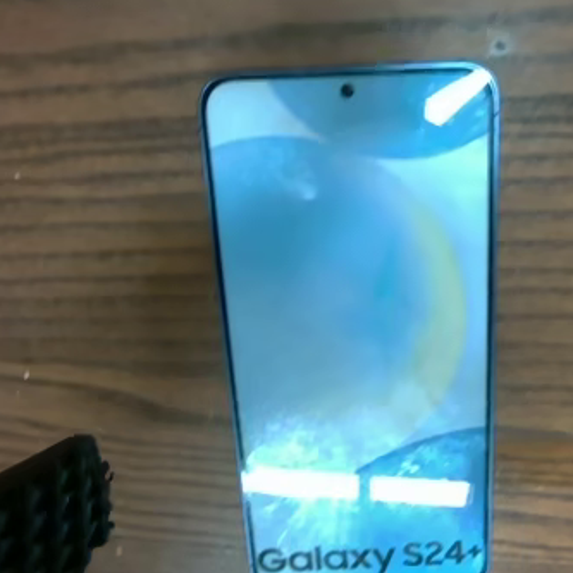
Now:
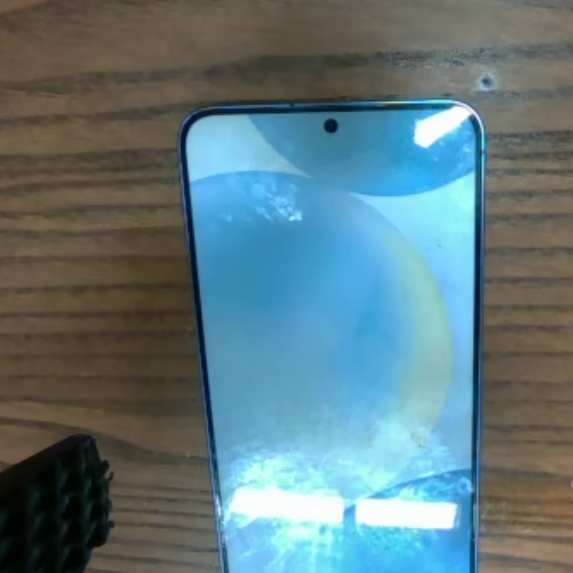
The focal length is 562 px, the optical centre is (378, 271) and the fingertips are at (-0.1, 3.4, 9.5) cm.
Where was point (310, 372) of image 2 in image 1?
[328, 336]
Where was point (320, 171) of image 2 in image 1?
[338, 136]
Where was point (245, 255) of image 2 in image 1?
[264, 219]
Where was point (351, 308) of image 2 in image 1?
[369, 275]
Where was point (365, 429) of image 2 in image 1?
[382, 391]
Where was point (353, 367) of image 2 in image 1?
[369, 333]
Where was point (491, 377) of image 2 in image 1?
[504, 338]
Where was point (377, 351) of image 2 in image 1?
[394, 318]
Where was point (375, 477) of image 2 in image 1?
[392, 436]
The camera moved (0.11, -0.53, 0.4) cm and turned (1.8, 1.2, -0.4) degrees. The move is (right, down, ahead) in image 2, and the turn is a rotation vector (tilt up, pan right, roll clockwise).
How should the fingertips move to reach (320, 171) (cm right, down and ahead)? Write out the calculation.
In image 1: (338, 136)
Lens distortion: small
Corrected for the turn = (338, 136) rotated by (-1.8, -1.2, 0.4) degrees = (327, 154)
Parallax in y = 154 − 171 = -17 px
Pixels from centre = 154 − 271 = -117 px
Depth = (focal length × move down − pixels from centre × move ahead) / parallax = (562 × (-0.53) − (-117) × 0.4) / (-17) = (-297.86 − (-46.8)) / (-17) = -251.06 / (-17) = 14.8 cm
Right of the camera = (x − centre x) × depth / focal length = (320 − 378) × 14.8 / 562 = -1.5 cm
Down from the camera = (y − centre y) × depth / focal length = (171 − 271) × 14.8 / 562 = -2.6 cm
Offset = (right, down, depth) − fingertips = (-1.5, -2.6, 14.8) − (-0.1, 3.4, 9.5) = (-1.4, -6.0, 5.3) cm
Between the fingers? no
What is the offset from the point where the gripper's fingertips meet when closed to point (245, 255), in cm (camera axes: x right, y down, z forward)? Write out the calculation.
In image 1: (264, 219)
Lens distortion: small
Corrected for the turn = (264, 219) rotated by (-1.8, -1.2, 0.4) degrees = (252, 236)
Parallax in y = 236 − 255 = -19 px
Pixels from centre = 236 − 271 = -35 px
Depth = (focal length × move down − pixels from centre × move ahead) / parallax = (562 × (-0.53) − (-35) × 0.4) / (-19) = (-297.86 − (-14)) / (-19) = -283.86 / (-19) = 14.9 cm
Right of the camera = (x − centre x) × depth / focal length = (245 − 378) × 14.9 / 562 = -3.5 cm
Down from the camera = (y − centre y) × depth / focal length = (255 − 271) × 14.9 / 562 = -0.4 cm
Offset = (right, down, depth) − fingertips = (-3.5, -0.4, 14.9) − (-0.1, 3.4, 9.5) = (-3.4, -3.8, 5.4) cm
Between the fingers? no
